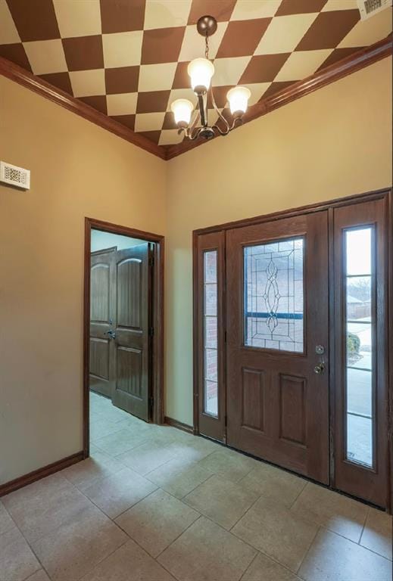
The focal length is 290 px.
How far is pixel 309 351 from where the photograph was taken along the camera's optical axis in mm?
2207

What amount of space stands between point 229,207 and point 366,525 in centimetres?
252

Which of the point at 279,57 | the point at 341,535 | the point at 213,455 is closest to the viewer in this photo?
the point at 341,535

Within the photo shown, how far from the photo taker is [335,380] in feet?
6.85

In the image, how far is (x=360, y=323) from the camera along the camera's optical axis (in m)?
2.00

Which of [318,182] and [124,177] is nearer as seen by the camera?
[318,182]

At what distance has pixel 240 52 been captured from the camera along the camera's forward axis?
2.01 metres

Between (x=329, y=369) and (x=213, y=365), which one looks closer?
(x=329, y=369)

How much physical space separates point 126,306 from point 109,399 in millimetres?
1382

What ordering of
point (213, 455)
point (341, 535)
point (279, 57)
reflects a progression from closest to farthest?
point (341, 535)
point (279, 57)
point (213, 455)

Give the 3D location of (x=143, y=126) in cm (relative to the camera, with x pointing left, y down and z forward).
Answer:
(52, -161, 282)

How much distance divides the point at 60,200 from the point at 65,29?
1110mm

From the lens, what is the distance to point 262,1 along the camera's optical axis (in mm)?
1680

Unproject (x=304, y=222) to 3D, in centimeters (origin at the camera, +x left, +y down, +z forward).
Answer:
(-84, -53, 224)

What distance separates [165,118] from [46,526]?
3271 millimetres

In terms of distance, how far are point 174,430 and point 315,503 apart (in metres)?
1.49

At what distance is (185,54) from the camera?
6.64 feet

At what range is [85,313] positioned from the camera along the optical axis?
2498 millimetres

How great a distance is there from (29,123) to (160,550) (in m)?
3.01

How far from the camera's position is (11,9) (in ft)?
5.60

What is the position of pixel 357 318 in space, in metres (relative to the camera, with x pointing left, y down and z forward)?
(-1.13, 0.19, 2.01)

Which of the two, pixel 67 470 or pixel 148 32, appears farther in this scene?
pixel 67 470

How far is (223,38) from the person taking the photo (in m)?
1.91
